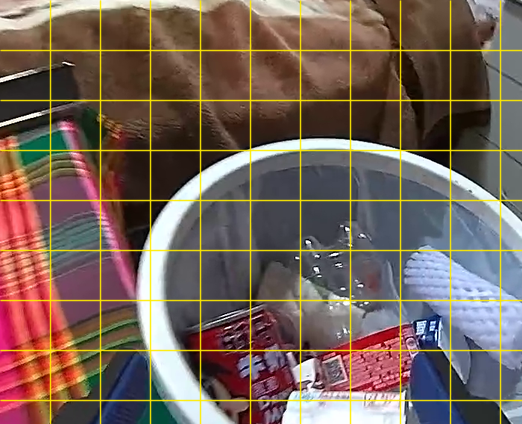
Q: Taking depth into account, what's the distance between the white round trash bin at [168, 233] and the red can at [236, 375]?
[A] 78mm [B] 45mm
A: A
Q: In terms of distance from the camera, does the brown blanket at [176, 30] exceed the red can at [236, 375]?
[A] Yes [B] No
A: A
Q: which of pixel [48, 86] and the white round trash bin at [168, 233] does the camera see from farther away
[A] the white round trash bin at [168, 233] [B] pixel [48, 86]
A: B
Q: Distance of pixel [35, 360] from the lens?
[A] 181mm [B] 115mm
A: A
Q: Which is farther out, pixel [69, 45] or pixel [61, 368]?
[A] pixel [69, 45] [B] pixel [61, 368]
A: A
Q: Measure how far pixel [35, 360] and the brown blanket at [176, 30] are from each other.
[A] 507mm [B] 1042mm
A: A
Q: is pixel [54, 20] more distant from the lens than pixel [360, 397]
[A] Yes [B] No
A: A
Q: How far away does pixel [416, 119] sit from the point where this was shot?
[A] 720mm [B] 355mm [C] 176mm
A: A
